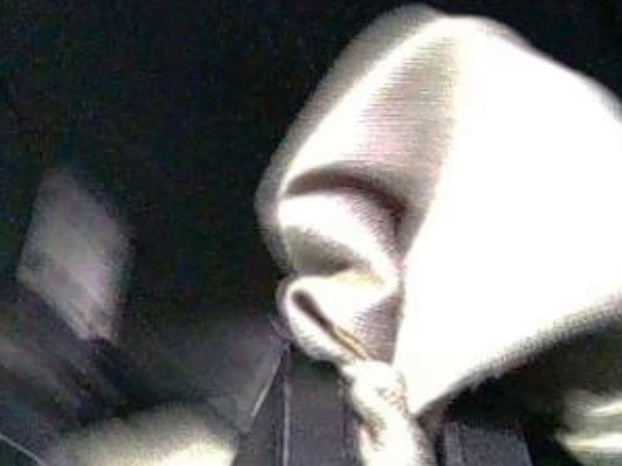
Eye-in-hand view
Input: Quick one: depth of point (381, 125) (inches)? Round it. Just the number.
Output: 4
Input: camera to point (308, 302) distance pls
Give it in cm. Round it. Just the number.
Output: 9
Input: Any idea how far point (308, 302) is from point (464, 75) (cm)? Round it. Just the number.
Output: 3
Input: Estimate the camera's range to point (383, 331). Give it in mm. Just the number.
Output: 84
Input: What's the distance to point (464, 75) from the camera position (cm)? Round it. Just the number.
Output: 10
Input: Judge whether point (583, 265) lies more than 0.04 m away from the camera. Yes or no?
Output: Yes
